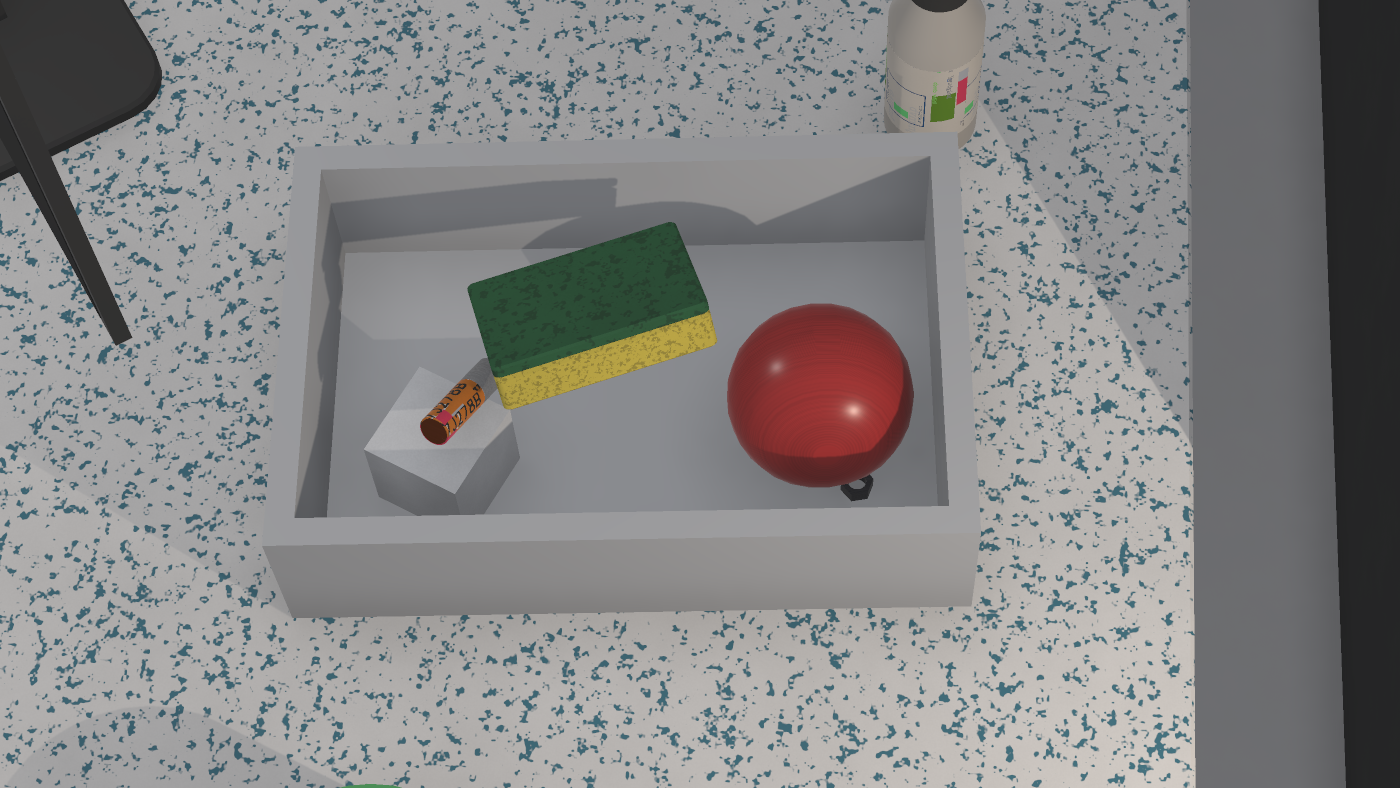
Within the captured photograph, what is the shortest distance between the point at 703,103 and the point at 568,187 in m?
0.117

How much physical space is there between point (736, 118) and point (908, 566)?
0.274m

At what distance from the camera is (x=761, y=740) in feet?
3.755

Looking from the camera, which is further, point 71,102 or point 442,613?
point 71,102

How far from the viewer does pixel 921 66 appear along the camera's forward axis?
1220 mm

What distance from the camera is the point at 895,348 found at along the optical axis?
1.159 meters

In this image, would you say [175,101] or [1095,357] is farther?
[175,101]

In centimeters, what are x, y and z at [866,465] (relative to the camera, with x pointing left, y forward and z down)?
(-7.2, 115.7, 3.1)

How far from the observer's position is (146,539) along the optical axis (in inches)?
47.29

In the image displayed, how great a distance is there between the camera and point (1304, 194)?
7.076 ft

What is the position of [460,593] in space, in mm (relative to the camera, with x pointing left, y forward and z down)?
(104, 1157, 87)

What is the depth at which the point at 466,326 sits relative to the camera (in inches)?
49.00

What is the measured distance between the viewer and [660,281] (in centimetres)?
115.2

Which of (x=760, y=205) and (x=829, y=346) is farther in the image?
(x=760, y=205)

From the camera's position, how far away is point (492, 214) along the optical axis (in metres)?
1.237

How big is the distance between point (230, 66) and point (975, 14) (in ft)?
1.236

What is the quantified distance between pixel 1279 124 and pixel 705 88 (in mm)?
1004
